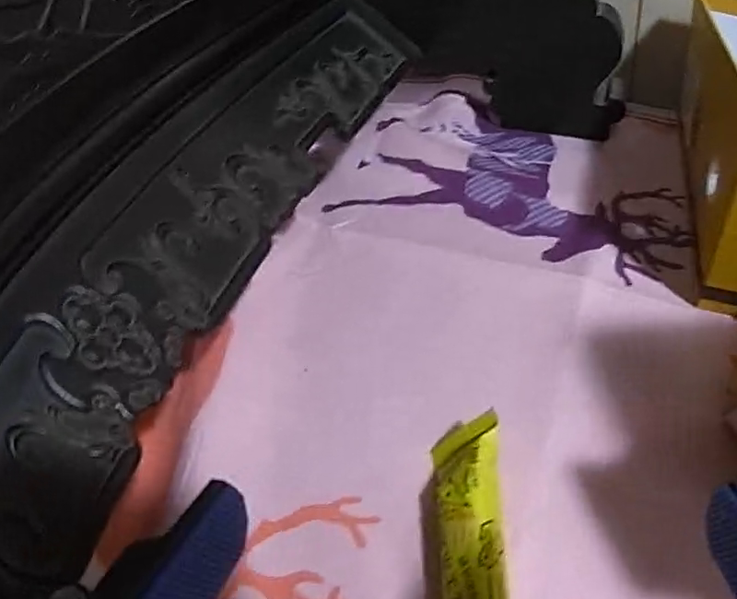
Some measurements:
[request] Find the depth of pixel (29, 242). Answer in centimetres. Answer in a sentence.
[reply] The distance from the camera to pixel (29, 242) is 18.2 centimetres.
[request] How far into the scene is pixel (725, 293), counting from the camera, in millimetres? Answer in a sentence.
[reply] Pixel (725, 293) sits 247 millimetres from the camera.
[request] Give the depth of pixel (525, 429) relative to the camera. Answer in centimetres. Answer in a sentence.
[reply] From the viewpoint of this photo, pixel (525, 429) is 23.3 centimetres away.
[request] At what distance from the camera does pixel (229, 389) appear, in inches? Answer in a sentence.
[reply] Pixel (229, 389) sits 10.4 inches from the camera.
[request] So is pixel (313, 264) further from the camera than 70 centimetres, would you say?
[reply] No
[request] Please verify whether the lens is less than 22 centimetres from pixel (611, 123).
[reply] No
